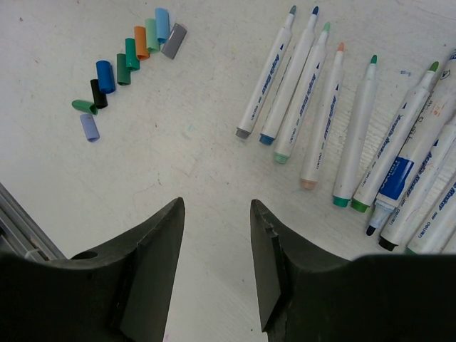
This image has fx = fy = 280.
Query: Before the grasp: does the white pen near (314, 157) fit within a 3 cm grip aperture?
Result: Yes.
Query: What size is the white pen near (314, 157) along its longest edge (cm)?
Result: About 11.3 cm.
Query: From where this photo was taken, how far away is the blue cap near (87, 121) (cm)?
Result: About 30.9 cm.
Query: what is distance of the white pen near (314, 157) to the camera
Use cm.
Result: About 21.2 cm.
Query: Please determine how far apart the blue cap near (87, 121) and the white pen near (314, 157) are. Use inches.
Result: About 9.7 in.
